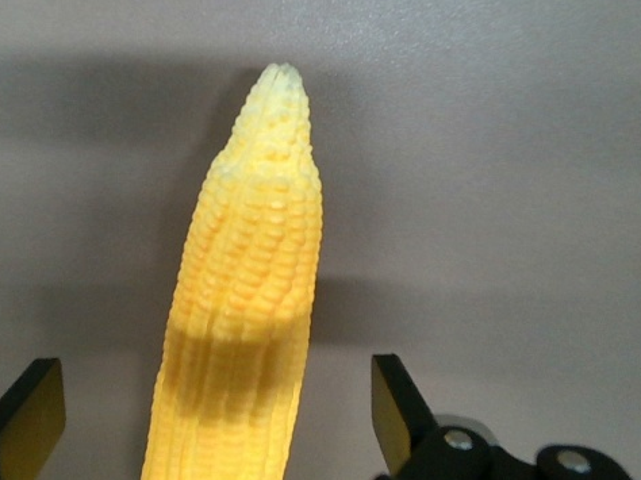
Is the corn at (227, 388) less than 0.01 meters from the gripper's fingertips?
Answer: No
